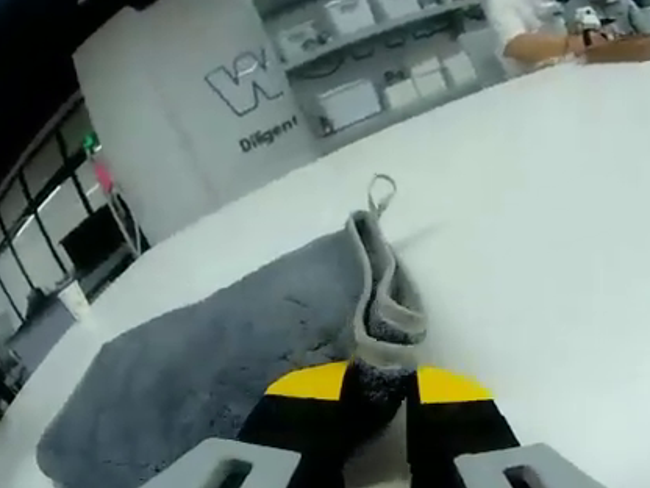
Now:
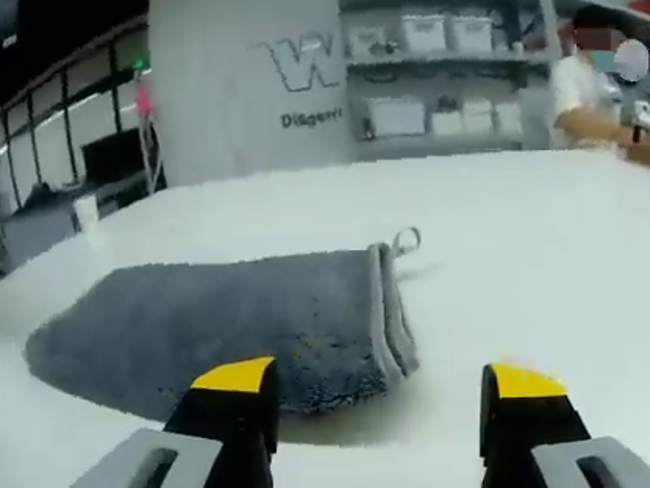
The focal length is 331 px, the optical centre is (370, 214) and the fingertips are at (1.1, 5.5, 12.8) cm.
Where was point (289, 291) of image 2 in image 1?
[272, 305]
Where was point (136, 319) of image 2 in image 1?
[126, 392]
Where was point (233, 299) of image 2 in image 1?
[217, 336]
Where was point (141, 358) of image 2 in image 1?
[134, 436]
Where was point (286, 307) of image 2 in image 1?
[271, 325]
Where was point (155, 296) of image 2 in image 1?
[142, 359]
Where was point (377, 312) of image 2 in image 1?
[366, 294]
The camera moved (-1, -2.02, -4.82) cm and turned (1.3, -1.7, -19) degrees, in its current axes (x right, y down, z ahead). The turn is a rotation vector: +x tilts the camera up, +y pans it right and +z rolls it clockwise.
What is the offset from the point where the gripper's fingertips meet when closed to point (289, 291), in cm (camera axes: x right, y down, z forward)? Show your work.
Same point in image 1: (272, 305)
Lens distortion: too large to triangulate
Estimated depth ≈ 25.4 cm
Right of the camera ≈ -6.4 cm
Down from the camera ≈ 6.1 cm
From the fingertips = (right, down, depth) - fingertips = (-6.4, 6.1, 25.4) - (1.1, 5.5, 12.8) = (-7.5, 0.6, 12.6) cm
Is that point where the fingertips would close? no
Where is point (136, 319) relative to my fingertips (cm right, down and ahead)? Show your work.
Same point in image 1: (126, 392)
Lens distortion: too large to triangulate
Estimated depth ≈ 22.3 cm
Right of the camera ≈ -20.2 cm
Down from the camera ≈ 9.1 cm
From the fingertips = (right, down, depth) - fingertips = (-20.2, 9.1, 22.3) - (1.1, 5.5, 12.8) = (-21.3, 3.6, 9.5) cm
Is that point where the fingertips would close? no
